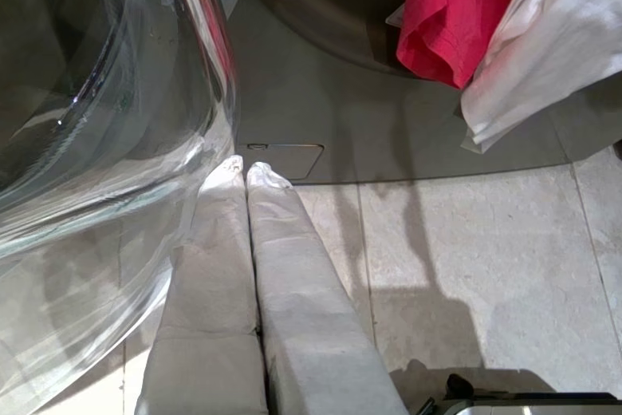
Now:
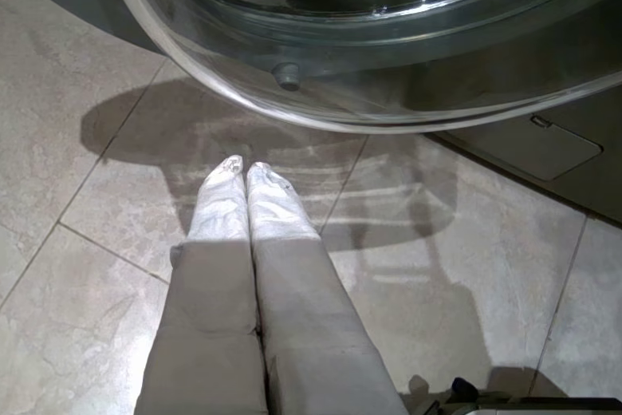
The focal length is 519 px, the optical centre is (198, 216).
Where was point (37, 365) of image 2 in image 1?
out of view
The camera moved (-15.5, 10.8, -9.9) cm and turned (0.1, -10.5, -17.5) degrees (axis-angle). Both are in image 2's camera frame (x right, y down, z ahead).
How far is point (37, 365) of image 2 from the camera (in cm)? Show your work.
In image 1: out of view, so can't triangulate
Depth ~ 69.0 cm
